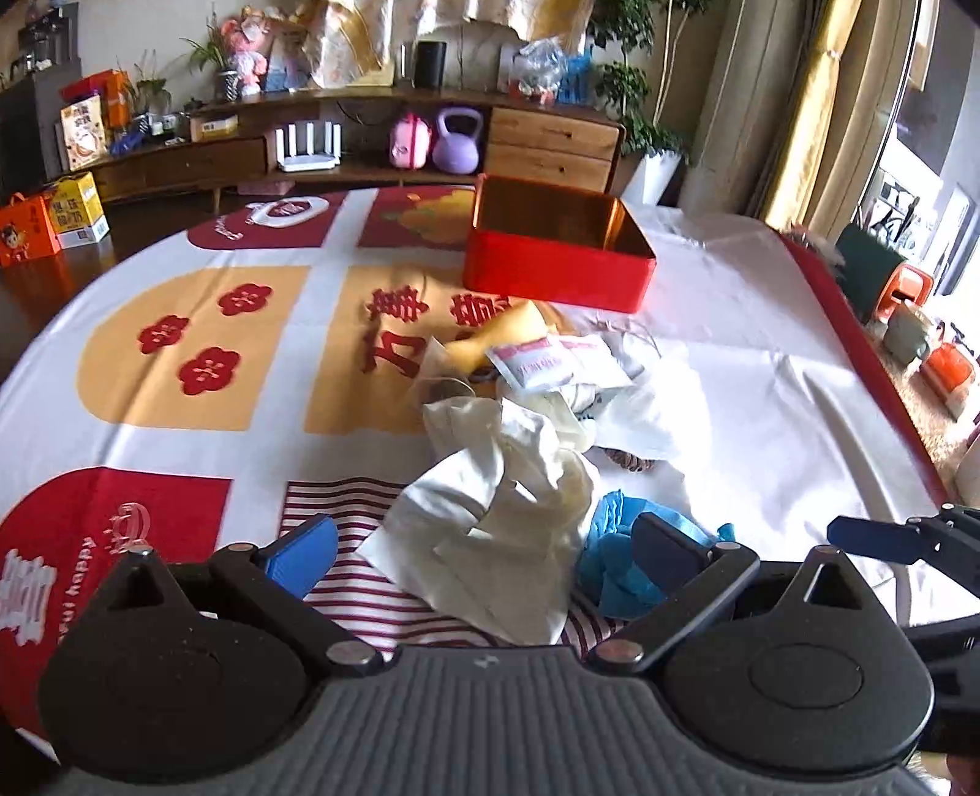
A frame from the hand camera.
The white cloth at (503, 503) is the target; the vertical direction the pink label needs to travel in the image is down.
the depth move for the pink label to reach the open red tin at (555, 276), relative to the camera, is farther
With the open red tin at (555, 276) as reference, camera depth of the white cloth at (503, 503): closer.
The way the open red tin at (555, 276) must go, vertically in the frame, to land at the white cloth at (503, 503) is down.
